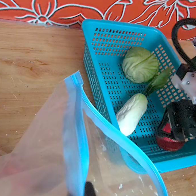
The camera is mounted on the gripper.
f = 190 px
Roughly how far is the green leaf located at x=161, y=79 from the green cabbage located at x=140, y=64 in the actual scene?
6.3 centimetres
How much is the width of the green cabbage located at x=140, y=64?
9.6 centimetres
